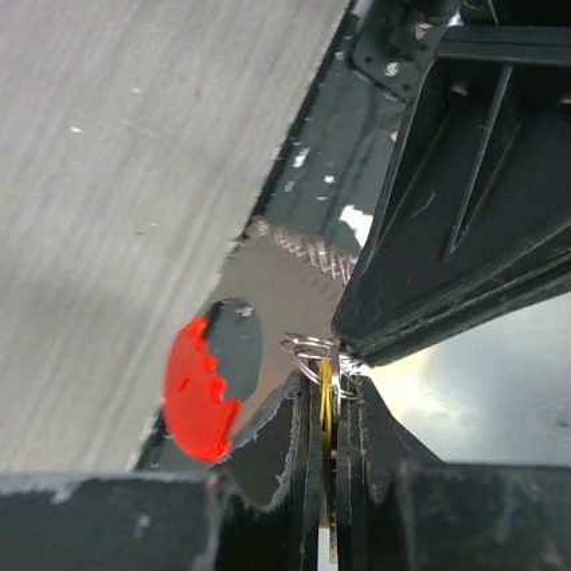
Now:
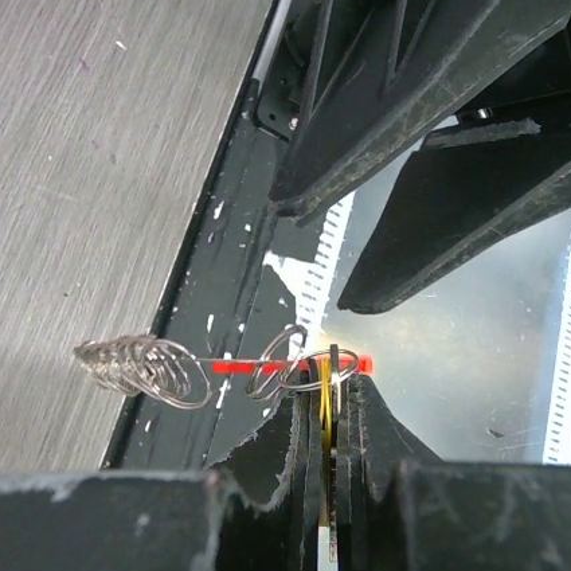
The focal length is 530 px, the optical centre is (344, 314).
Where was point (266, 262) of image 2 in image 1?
[343, 218]
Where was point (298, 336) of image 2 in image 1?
hidden
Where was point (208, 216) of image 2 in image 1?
[289, 164]
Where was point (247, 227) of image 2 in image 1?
[329, 179]
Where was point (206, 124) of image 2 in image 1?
[298, 63]
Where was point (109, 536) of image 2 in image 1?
on the gripper
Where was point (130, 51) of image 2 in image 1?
out of view
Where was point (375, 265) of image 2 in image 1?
moved
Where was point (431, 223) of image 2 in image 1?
moved
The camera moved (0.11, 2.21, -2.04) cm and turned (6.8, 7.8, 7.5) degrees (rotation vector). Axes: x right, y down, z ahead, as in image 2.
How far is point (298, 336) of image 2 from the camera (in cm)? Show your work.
In image 1: hidden, so can't triangulate
Depth by eye ~ 46.5 cm
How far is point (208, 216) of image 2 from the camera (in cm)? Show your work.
In image 1: (289, 164)
Lens distortion: small
Without the rotation = (289, 164) rotated by (-6.8, -7.8, -7.5) degrees = (202, 240)
Parallax in y = 240 - 216 = 24 px
Pixels from centre = 240 - 314 = -74 px
Depth = (focal length * move down - pixels from centre * move ahead) / parallax = (530 * 2.21 - (-74) * (-2.04)) / 24 = (1171.3 - 150.96) / 24 = 1020.34 / 24 = 42.5 cm
